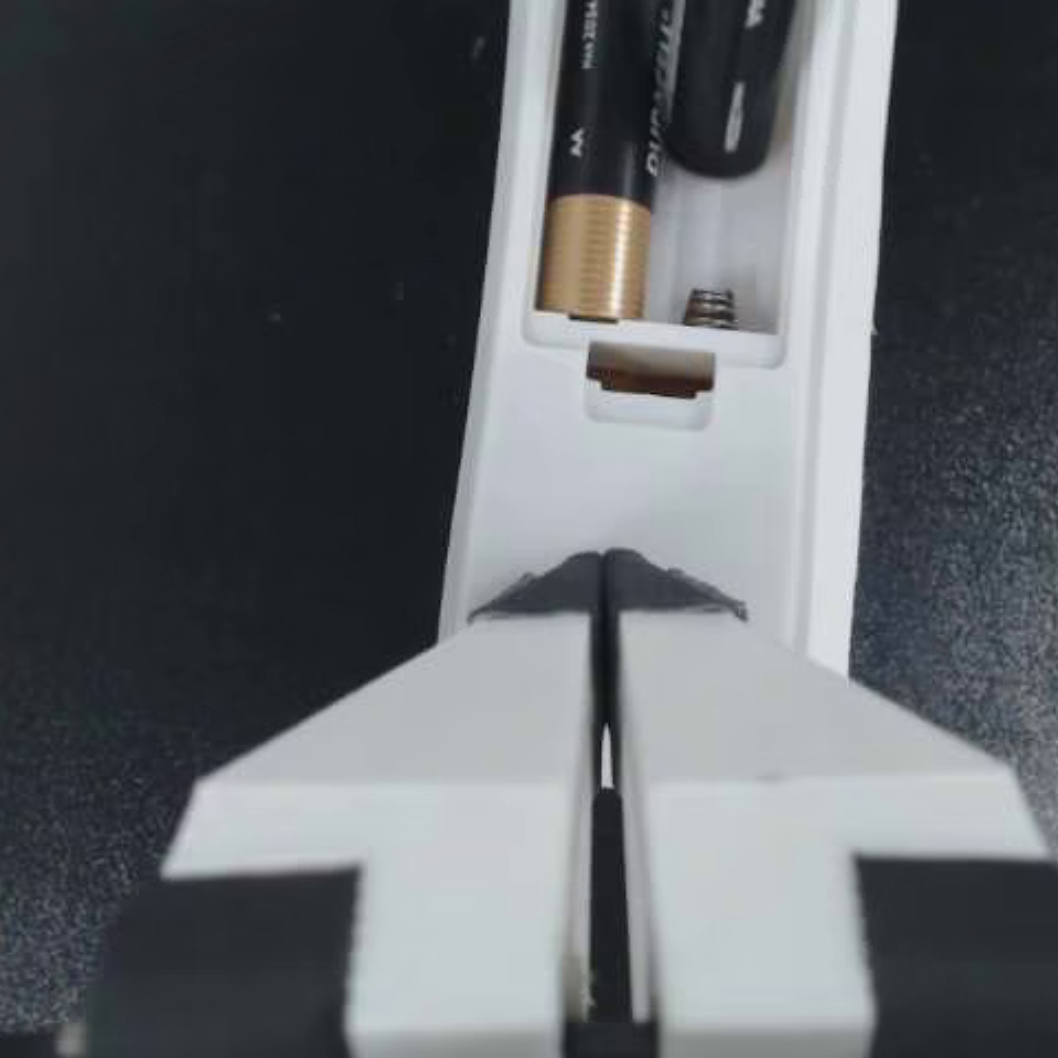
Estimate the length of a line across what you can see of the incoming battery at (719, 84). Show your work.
Real span ≈ 1.3 cm
Opposite edges: (674, 77), (776, 93)
Span in the image = √((776 − 674)² + (93 − 77)²) = 103 px
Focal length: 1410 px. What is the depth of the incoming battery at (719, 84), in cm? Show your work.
Depth = focal length × real span ÷ span in the image = 1410 × 1.3 ÷ 103 = 17.8 cm
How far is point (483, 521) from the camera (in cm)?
16.0
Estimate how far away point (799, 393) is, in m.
0.172
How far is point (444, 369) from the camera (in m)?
0.199
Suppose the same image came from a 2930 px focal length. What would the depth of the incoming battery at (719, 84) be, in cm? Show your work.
Depth = focal length × real span ÷ span in the image = 2930 × 1.3 ÷ 103 = 37.0 cm
